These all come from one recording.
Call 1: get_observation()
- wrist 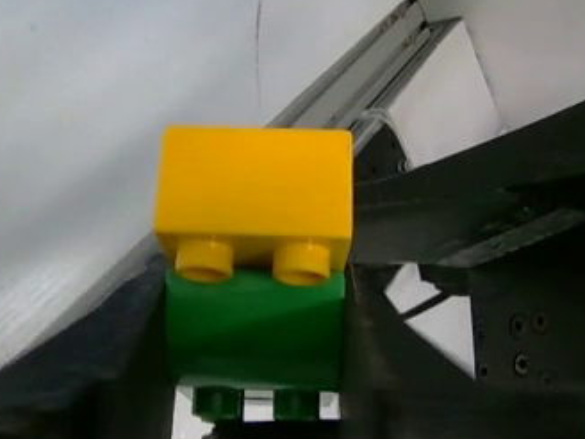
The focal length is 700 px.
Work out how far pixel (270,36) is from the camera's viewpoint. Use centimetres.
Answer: 51.9 centimeters
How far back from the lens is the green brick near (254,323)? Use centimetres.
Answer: 12.5 centimeters
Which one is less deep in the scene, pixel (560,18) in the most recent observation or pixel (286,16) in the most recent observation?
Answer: pixel (286,16) in the most recent observation
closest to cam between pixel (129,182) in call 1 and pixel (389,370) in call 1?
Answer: pixel (389,370) in call 1
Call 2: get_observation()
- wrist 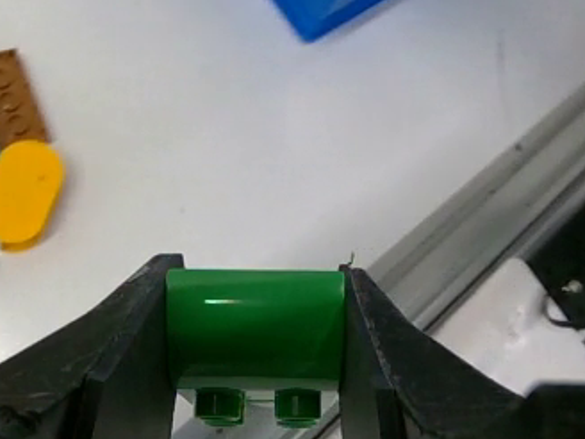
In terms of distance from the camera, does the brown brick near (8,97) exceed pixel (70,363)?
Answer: yes
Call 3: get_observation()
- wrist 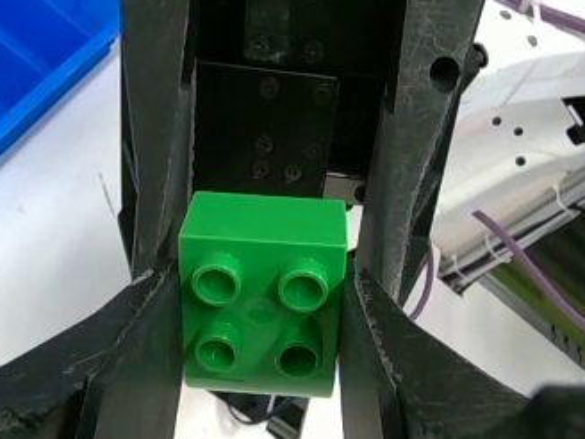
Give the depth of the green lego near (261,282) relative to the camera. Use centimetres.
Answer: 13.4 centimeters
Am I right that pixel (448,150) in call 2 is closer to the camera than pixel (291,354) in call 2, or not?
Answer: no
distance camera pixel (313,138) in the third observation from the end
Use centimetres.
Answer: 11.6 centimeters
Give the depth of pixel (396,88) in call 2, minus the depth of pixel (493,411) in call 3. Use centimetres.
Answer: 47.7 centimeters
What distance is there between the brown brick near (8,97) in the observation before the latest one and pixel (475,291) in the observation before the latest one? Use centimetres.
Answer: 35.4 centimeters
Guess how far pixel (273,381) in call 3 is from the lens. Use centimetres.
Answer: 14.3 centimeters
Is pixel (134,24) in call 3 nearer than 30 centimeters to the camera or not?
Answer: yes
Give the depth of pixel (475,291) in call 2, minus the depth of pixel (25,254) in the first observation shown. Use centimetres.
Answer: 16.0 centimeters
